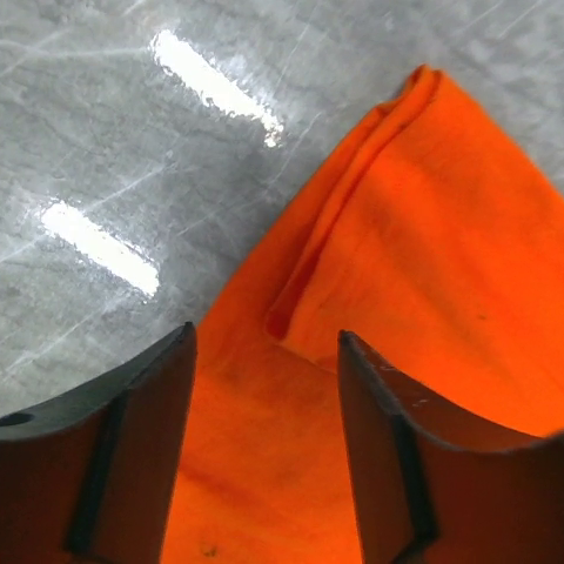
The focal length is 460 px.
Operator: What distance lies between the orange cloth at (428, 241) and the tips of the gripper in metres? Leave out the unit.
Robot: 0.083
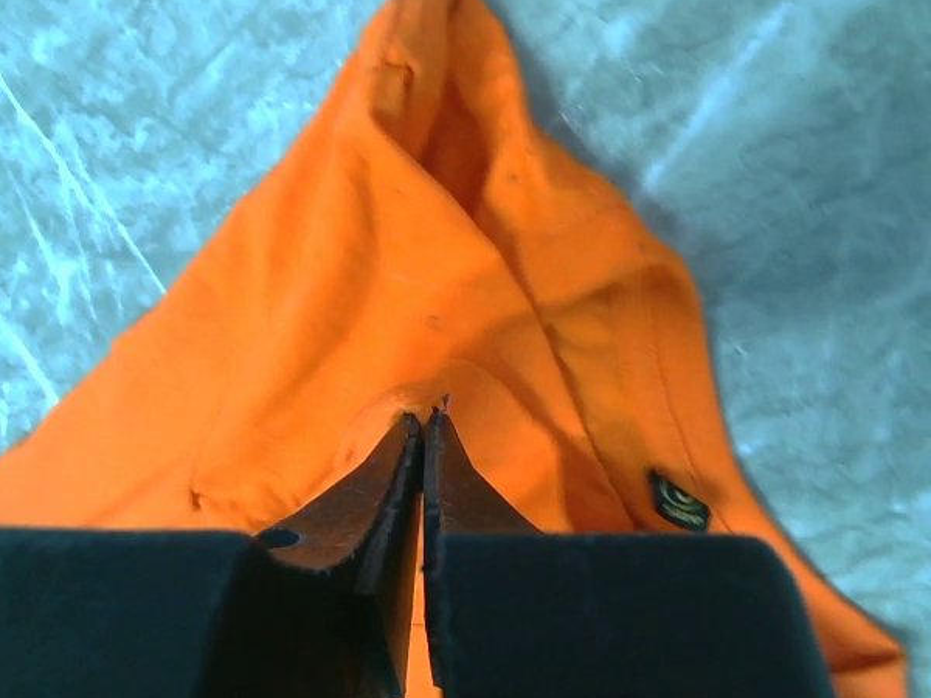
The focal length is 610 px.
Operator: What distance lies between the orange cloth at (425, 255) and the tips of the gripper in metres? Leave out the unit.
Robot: 0.049
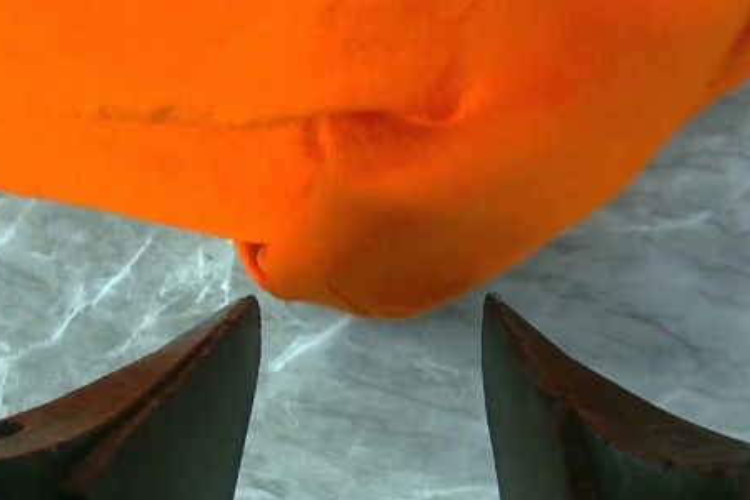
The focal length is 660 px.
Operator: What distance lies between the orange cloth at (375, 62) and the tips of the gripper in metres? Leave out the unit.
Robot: 0.060
